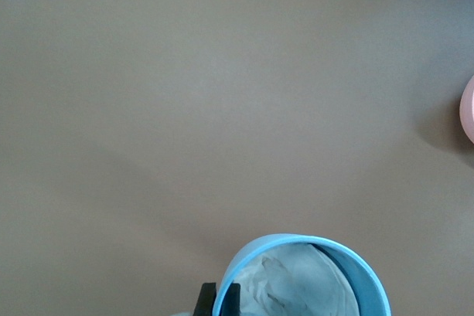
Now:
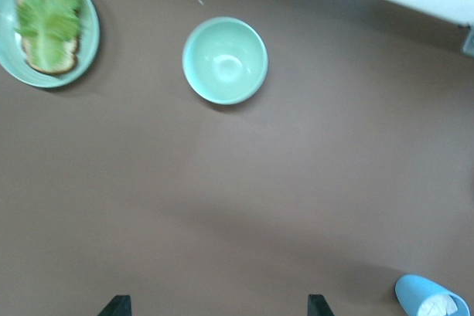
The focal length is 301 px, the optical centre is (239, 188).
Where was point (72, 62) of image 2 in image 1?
out of view
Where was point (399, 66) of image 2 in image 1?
out of view
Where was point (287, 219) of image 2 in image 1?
[150, 104]
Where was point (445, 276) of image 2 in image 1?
[353, 221]
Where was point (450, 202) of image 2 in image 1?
[375, 117]
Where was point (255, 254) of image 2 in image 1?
[101, 148]
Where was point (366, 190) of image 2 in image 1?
[265, 81]
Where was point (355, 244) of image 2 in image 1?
[238, 156]
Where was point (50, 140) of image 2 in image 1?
out of view
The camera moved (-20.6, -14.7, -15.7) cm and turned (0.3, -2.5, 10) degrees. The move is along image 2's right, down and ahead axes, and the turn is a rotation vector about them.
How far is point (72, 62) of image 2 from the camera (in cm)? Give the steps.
Same point in image 1: out of view, so can't triangulate
Depth by eye ≈ 53.5 cm
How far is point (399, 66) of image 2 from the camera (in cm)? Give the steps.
Same point in image 1: out of view, so can't triangulate
Depth by eye ≈ 51.8 cm
